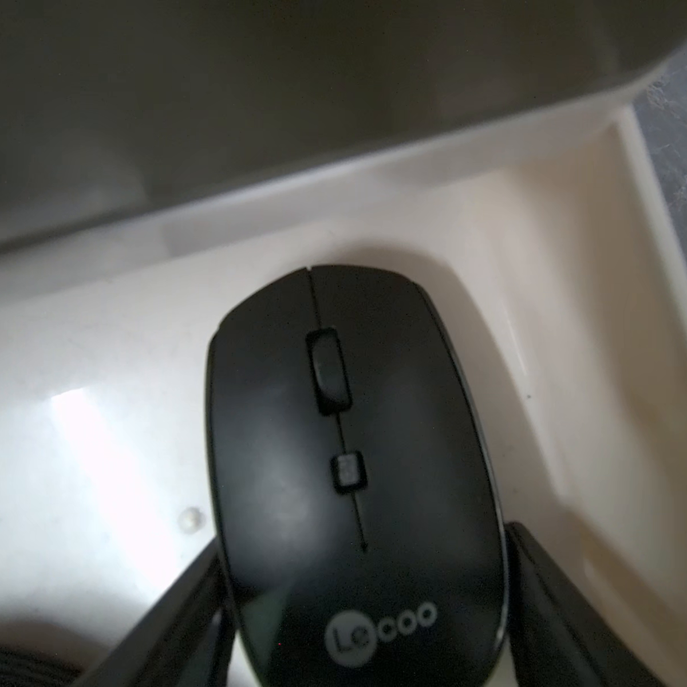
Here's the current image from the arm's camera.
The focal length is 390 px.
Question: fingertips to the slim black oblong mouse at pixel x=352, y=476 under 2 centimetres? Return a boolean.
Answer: false

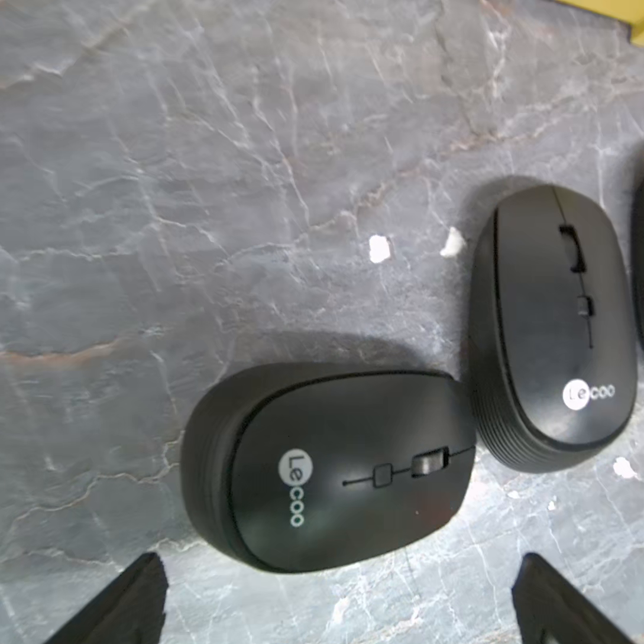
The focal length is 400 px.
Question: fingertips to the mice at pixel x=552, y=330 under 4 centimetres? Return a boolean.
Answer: false

